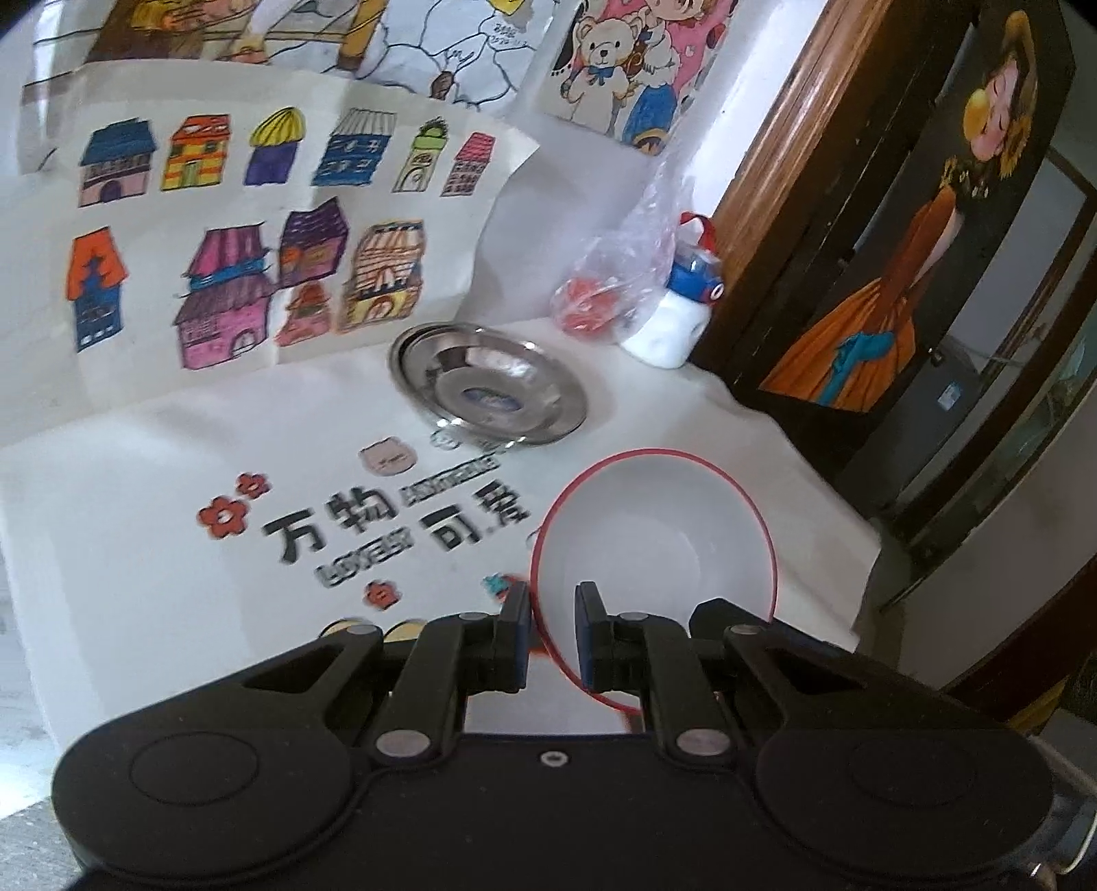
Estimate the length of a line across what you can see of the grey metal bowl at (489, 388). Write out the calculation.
Physical size ≈ 16.3 cm
Edge pixels: (388, 355), (583, 419)
Size in pixels = √((583 − 388)² + (419 − 355)²) = 205 px
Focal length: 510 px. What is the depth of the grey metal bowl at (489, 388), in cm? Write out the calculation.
Depth = focal length × physical size ÷ size in pixels = 510 × 16.3 ÷ 205 = 40.6 cm
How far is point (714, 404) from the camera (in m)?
0.61
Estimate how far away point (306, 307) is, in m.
0.35
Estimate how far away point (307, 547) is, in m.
0.27
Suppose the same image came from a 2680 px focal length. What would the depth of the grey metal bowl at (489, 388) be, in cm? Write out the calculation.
Depth = focal length × physical size ÷ size in pixels = 2680 × 16.3 ÷ 205 = 213.1 cm
